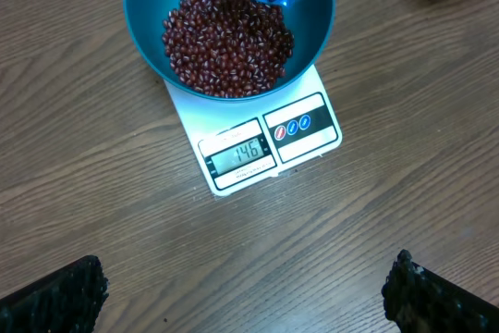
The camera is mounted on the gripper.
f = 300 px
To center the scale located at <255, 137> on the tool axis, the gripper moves 0.5 cm right and 3.8 cm down.
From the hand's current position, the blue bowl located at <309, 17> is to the right.
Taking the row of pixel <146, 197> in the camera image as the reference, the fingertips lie below it.
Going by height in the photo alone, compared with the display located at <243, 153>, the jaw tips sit lower.
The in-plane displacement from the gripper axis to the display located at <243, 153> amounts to 0.8 cm left and 5.3 cm down.
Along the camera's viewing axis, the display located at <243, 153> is 31.6 cm out.
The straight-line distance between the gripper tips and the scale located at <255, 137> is 23.0 cm.
